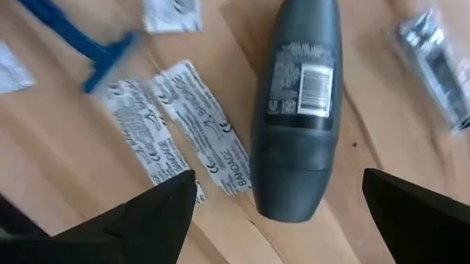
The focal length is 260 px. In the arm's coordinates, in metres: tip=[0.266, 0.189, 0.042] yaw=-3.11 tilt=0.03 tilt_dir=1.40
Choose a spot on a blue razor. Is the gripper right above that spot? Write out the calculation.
Blue razor: pixel (84, 43)
Spot straight below the gripper: (281, 154)
Offset right in the image ≈ -0.095 m
Offset up in the image ≈ 0.052 m
Image right, in the arm's axes = (cos(yaw), sin(yaw)) = (cos(-3.11), sin(-3.11)) = (-1.000, -0.032)
Image up, in the arm's axes = (-sin(yaw), cos(yaw)) = (0.032, -1.000)
Move = offset right * image right + offset up * image up = -0.095 * (-1.000, -0.032) + 0.052 * (0.032, -1.000) = (0.097, -0.049) m
Goal = tip + move = (0.266, 0.189) + (0.097, -0.049) = (0.363, 0.140) m
Length of the move = sqrt(0.097^2 + (-0.049)^2) = 0.109 m
Lined up (within 0.02 m)? 0.109 >= 0.02, so no
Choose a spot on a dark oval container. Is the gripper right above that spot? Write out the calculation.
Dark oval container: pixel (296, 110)
Spot straight below the gripper: (281, 154)
Offset right in the image ≈ 0.007 m
Offset up in the image ≈ 0.022 m
Image right, in the arm's axes = (cos(yaw), sin(yaw)) = (cos(-3.11), sin(-3.11)) = (-1.000, -0.032)
Image up, in the arm's axes = (-sin(yaw), cos(yaw)) = (0.032, -1.000)
Move = offset right * image right + offset up * image up = 0.007 * (-1.000, -0.032) + 0.022 * (0.032, -1.000) = (-0.006, -0.022) m
Goal = tip + move = (0.266, 0.189) + (-0.006, -0.022) = (0.260, 0.167) m
Length of the move = sqrt((-0.006)^2 + (-0.022)^2) = 0.023 m
Lined up (within 0.02 m)? 0.023 >= 0.02, so no
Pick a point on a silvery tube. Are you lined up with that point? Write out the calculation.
Silvery tube: pixel (442, 67)
Spot straight below the gripper: (281, 154)
Offset right in the image ≈ 0.091 m
Offset up in the image ≈ 0.039 m
Image right, in the arm's axes = (cos(yaw), sin(yaw)) = (cos(-3.11), sin(-3.11)) = (-1.000, -0.032)
Image up, in the arm's axes = (-sin(yaw), cos(yaw)) = (0.032, -1.000)
Move = offset right * image right + offset up * image up = 0.091 * (-1.000, -0.032) + 0.039 * (0.032, -1.000) = (-0.090, -0.042) m
Goal = tip + move = (0.266, 0.189) + (-0.090, -0.042) = (0.176, 0.147) m
Length of the move = sqrt((-0.090)^2 + (-0.042)^2) = 0.099 m
Lined up (within 0.02 m)? 0.099 >= 0.02, so no
